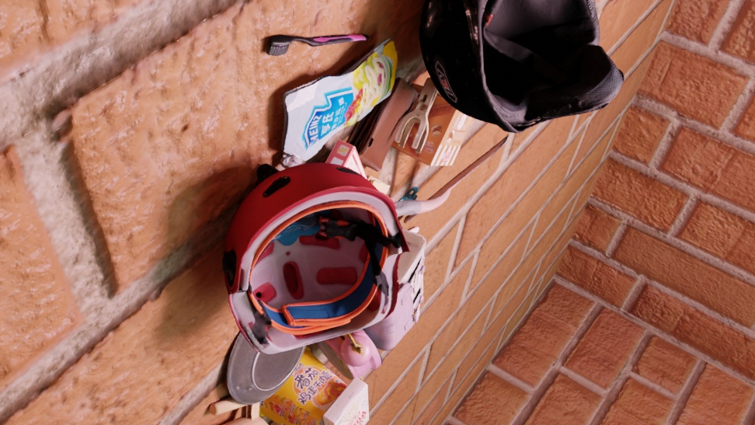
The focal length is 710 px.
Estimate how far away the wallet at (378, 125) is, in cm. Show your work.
Edge pixels: (403, 79), (361, 163)
Real size ≈ 12.6 cm
Size in pixels = √((403 − 361)² + (163 − 79)²) = 94 px
Depth = focal length × real size ÷ size in pixels = 710 × 12.6 ÷ 94 = 95.2 cm
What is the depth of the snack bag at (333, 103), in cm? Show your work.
Edge pixels: (391, 39), (283, 164)
Real size ≈ 18.9 cm
Size in pixels = √((391 − 283)² + (164 − 39)²) = 165 px
Depth = focal length × real size ÷ size in pixels = 710 × 18.9 ÷ 165 = 81.3 cm
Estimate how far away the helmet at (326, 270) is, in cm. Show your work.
Edge pixels: (310, 163), (310, 344)
Real size ≈ 20.3 cm
Size in pixels = 344 − 163 = 181 px
Depth = focal length × real size ÷ size in pixels = 710 × 20.3 ÷ 181 = 79.6 cm
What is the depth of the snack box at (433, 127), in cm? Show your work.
Edge pixels: (432, 82), (392, 145)
Real size ≈ 10.9 cm
Size in pixels = √((432 − 392)² + (145 − 82)²) = 75 px
Depth = focal length × real size ÷ size in pixels = 710 × 10.9 ÷ 75 = 103.2 cm
